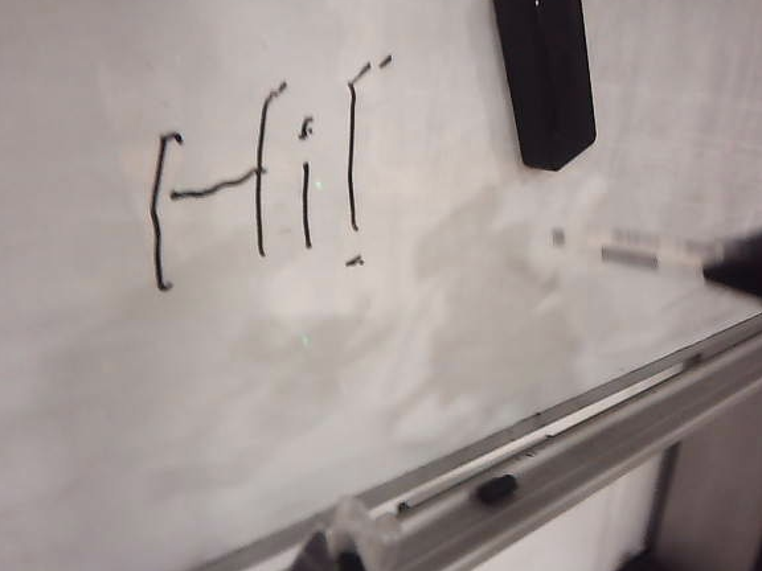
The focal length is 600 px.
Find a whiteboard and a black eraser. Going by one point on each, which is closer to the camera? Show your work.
Whiteboard: pixel (144, 428), depth ≈ 31.8 cm
Black eraser: pixel (541, 25), depth ≈ 36.0 cm
Comparison: 31.8 < 36.0
Closer to the camera: whiteboard
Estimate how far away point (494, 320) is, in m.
0.475
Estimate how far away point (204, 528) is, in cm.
36.7
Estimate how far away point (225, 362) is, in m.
0.335
